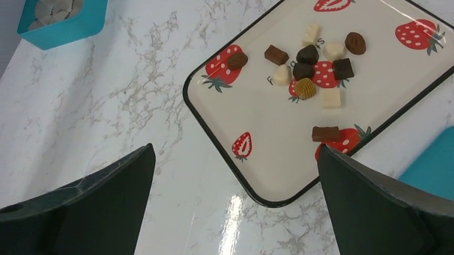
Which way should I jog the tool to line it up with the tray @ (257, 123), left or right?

It's right for the tray @ (257, 123).

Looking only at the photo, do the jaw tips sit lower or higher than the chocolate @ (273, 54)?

The jaw tips are lower in the photo.

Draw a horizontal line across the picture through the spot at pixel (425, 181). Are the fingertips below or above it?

The fingertips appear above the spot at pixel (425, 181) in the picture.

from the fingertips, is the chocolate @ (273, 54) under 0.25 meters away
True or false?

False

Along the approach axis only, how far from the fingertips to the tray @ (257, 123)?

Roughly 0.191 meters ahead of the tips.

